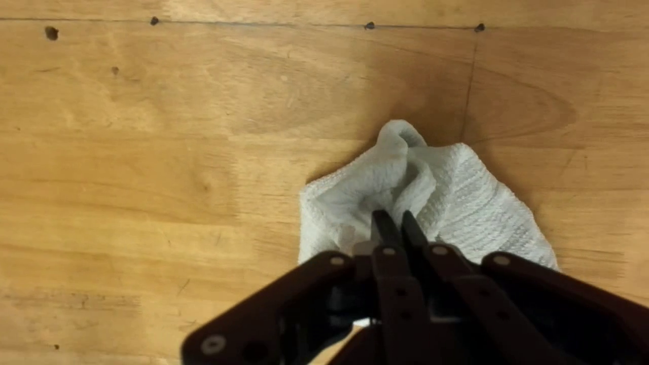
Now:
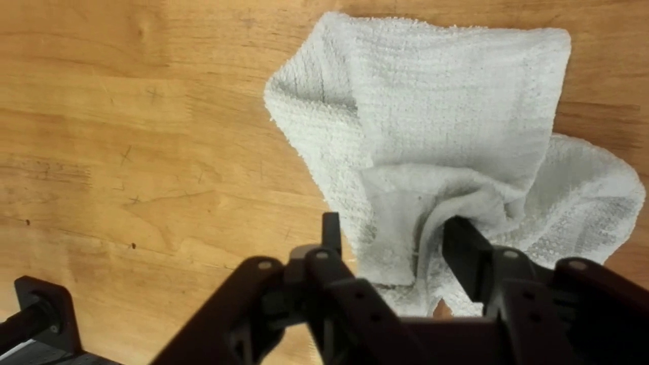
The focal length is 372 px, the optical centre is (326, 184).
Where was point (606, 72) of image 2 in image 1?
[604, 231]
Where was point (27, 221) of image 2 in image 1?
[56, 345]
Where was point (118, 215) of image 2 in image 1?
[172, 336]
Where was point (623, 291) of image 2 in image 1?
on the gripper
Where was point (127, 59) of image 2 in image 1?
[189, 208]
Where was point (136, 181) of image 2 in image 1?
[194, 308]
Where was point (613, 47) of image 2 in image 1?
[610, 216]
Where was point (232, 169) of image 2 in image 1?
hidden
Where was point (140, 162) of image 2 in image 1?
[199, 292]
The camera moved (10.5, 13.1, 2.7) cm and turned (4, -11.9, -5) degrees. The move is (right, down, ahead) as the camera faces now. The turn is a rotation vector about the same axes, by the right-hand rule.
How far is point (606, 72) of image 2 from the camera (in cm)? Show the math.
In image 1: (604, 231)
Lens distortion: small
With the camera's turn undone = (604, 231) rotated by (-4, 11.9, 5) degrees = (747, 304)
Parallax in y = 304 - 72 = 232 px
Pixels from centre = 304 - 184 = 120 px
Depth = (focal length · move down - pixels from centre · move ahead) / parallax = (372 · 13.1 - 120 · 2.7) / 232 = (4873.2 - 324) / 232 = 4549.2 / 232 = 19.6 cm
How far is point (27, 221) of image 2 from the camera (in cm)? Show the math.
In image 1: (56, 345)
Lens distortion: small
With the camera's turn undone = (56, 345) rotated by (-4, 11.9, 5) degrees = (142, 336)
Parallax in x = 142 - 27 = 115 px
Pixels from centre = 142 - 326 = -184 px
Depth = (focal length · move right - pixels from centre · move ahead) / parallax = (372 · 10.5 - (-184) · 2.7) / 115 = (3906 - (-496.8)) / 115 = 4402.8 / 115 = 38.3 cm
